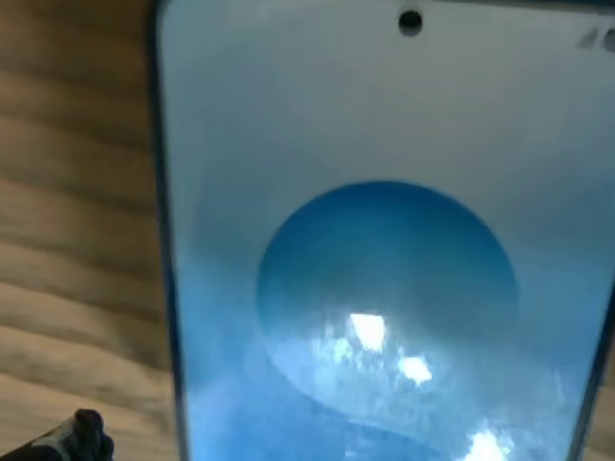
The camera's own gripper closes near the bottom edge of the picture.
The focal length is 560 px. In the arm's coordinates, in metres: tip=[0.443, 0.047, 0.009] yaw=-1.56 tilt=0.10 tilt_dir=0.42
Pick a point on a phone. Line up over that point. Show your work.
Phone: pixel (413, 130)
Going straight down, the gripper lands at: (378, 431)
Offset right in the picture ≈ 0.005 m
Offset up in the picture ≈ 0.054 m
Picture right, in the arm's axes = (cos(yaw), sin(yaw)) = (cos(-1.56), sin(-1.56)) = (0.011, -1.000)
Picture up, in the arm's axes = (-sin(yaw), cos(yaw)) = (1.000, 0.011)
Move = offset right * picture right + offset up * picture up = 0.005 * (0.011, -1.000) + 0.054 * (1.000, 0.011) = (0.054, -0.004) m
Goal = tip + move = (0.443, 0.047) + (0.054, -0.004) = (0.497, 0.043) m
Distance to move = sqrt(0.054^2 + (-0.004)^2) = 0.054 m
Lined up to begin with (within 0.02 m)? 0.054 >= 0.02, so no
